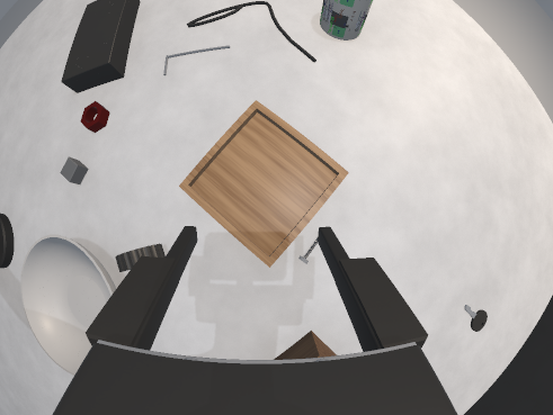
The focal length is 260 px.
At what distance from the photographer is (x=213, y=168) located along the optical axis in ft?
0.80

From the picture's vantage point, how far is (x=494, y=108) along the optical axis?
0.26 m

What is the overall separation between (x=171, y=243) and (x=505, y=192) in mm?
410

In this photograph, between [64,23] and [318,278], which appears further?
[64,23]

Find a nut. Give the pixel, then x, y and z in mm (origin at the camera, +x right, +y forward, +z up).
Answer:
(91, 114), at (-227, 246, 115)

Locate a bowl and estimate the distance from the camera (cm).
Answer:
(63, 297), 23.2 cm

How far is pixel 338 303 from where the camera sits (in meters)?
0.24

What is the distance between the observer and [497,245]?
24.2 centimetres

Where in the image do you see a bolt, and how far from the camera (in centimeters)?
[308, 253], 23.6 centimeters

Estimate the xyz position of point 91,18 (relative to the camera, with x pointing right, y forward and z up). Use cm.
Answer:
(-25.7, 22.6, 26.9)

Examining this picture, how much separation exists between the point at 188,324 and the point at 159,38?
34.9 centimetres

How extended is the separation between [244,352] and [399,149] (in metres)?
0.27

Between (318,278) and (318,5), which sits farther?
(318,5)

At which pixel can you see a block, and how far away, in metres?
[73, 171], 0.225 metres

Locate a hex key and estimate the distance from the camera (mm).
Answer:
(190, 52), 255 mm

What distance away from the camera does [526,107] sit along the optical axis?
0.843 ft

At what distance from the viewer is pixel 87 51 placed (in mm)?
221

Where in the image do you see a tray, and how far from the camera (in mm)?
(264, 182), 244 mm

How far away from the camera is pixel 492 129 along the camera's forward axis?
253 millimetres

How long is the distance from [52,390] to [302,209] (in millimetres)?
479

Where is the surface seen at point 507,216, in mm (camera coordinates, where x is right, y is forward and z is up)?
(305, 245, -16)

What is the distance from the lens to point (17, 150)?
25.1 cm
